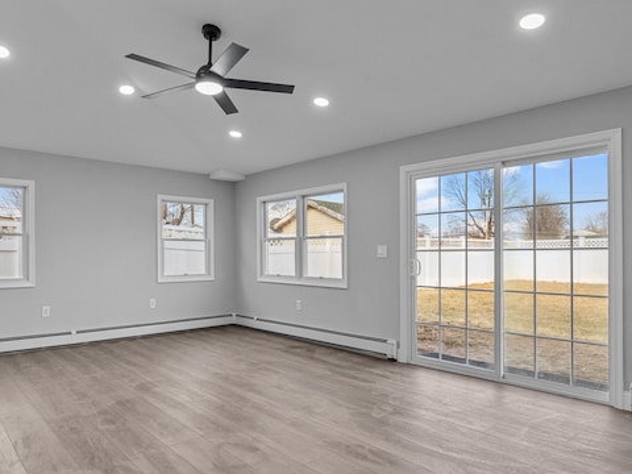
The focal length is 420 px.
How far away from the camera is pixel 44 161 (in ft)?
17.6

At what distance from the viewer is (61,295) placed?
5.41 meters

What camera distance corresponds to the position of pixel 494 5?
2.84m

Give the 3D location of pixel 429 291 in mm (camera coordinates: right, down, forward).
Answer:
(1266, 622, 4928)

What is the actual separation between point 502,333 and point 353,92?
2767 mm

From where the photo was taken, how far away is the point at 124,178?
6.12 meters

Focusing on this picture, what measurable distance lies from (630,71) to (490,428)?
288 centimetres

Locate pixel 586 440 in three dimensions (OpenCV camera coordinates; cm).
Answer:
(179, 136, 298)

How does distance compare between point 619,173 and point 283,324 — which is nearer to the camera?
point 619,173

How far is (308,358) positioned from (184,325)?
2.59 meters

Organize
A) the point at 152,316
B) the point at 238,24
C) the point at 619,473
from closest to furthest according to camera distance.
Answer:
the point at 619,473 → the point at 238,24 → the point at 152,316

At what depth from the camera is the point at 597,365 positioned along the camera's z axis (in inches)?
153

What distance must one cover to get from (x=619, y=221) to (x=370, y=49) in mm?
2465

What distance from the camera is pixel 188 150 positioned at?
5844 millimetres

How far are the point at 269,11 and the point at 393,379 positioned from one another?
3433 mm

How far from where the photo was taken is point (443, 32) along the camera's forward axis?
124 inches

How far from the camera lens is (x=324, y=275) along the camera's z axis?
6.15 meters

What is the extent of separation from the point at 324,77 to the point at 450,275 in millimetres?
2488

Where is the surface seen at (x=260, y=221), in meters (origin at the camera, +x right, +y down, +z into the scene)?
(-0.95, -0.25, 7.00)

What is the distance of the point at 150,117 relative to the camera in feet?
15.6

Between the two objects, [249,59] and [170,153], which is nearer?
[249,59]

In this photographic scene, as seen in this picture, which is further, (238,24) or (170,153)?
(170,153)

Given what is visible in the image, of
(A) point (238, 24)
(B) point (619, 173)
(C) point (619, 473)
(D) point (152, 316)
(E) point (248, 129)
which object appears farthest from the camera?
(D) point (152, 316)
